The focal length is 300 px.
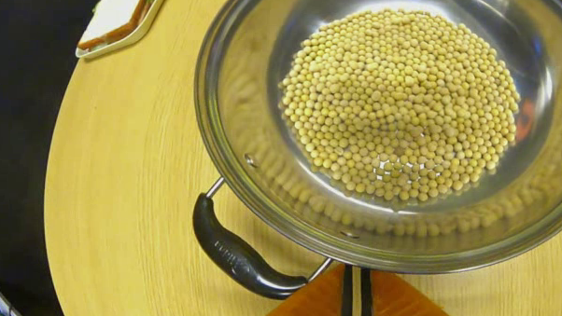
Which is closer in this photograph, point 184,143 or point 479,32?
point 479,32

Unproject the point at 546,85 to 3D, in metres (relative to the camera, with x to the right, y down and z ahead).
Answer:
(0.171, -0.054, 0.133)

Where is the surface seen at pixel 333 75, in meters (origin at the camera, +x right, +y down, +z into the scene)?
(0.034, -0.064, 0.192)

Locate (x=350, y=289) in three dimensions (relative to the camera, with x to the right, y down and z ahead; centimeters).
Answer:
(2.6, 6.4, 11.4)

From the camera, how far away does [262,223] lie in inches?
7.75

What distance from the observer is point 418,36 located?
0.18 metres

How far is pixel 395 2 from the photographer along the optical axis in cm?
18.6

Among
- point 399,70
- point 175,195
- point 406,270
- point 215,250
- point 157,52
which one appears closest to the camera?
point 406,270

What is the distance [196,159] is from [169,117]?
0.06 meters

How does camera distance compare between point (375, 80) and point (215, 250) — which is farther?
point (375, 80)

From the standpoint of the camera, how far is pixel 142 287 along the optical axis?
20.8cm

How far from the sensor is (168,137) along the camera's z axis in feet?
0.78

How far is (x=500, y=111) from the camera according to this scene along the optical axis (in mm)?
154

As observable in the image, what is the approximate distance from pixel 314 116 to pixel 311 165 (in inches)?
1.46

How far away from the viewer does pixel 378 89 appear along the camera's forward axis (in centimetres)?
18.2

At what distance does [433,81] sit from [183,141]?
0.19 metres

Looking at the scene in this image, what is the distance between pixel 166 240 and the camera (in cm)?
21.2

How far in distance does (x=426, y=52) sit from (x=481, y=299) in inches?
7.76

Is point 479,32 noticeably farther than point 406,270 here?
Yes

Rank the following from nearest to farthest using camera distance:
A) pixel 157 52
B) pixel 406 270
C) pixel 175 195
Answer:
1. pixel 406 270
2. pixel 175 195
3. pixel 157 52

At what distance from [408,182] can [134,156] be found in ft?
0.73

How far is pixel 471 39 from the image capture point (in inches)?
6.60

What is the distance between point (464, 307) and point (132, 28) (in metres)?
0.41
